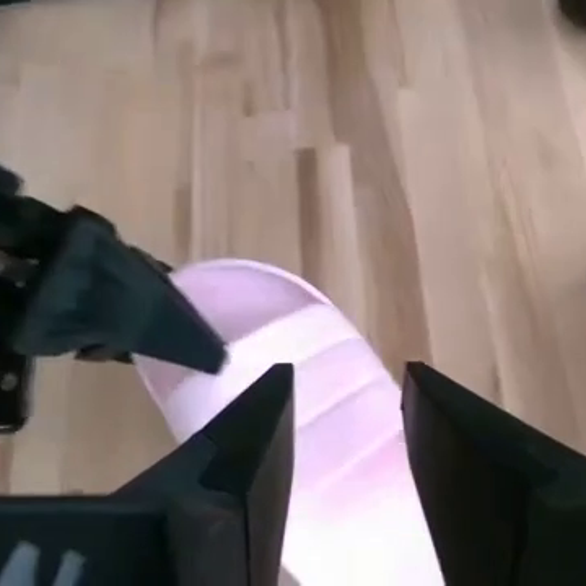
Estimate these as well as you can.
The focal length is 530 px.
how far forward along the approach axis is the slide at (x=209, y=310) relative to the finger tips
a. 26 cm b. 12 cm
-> b.
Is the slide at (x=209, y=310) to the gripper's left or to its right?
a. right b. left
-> b.
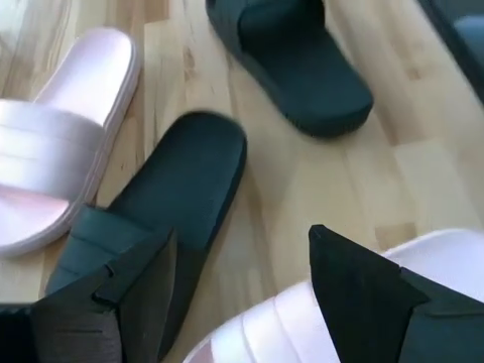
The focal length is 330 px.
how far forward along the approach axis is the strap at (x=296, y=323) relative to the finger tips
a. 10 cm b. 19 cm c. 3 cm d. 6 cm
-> d.
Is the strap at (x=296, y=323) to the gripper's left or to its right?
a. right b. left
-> a.
